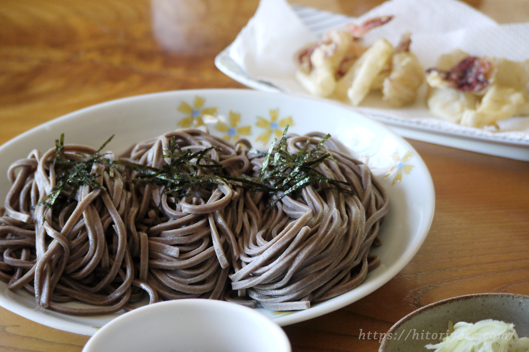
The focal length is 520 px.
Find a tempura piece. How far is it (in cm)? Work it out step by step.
Pixel: (332, 57)
Opposite edges: (301, 84), (390, 16)
Apparent size = sqrt((390 - 301)^2 + (84 - 16)^2) = 112 px
Real size ≈ 8.0 cm
Depth = focal length * real size / apparent size = 520 * 8.0 / 112 = 37.1 cm
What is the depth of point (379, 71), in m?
0.355
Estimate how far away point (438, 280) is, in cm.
24.6
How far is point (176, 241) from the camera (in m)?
0.247
